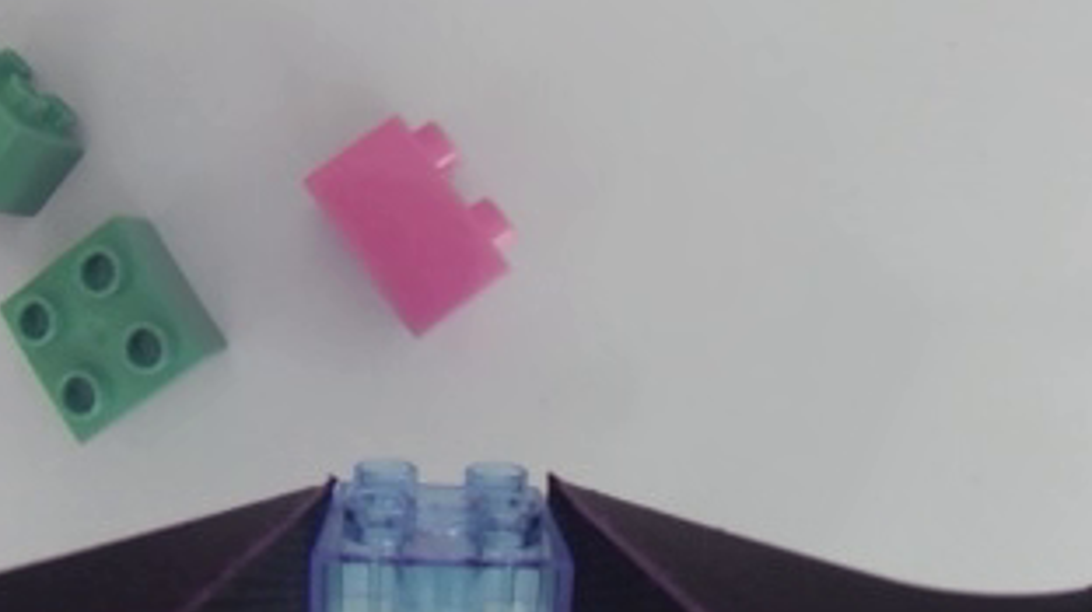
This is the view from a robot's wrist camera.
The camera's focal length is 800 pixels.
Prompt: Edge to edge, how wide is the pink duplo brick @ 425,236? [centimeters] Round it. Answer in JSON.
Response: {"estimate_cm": 2}

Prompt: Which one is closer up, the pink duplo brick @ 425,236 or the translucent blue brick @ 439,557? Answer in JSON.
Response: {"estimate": "translucent blue brick"}

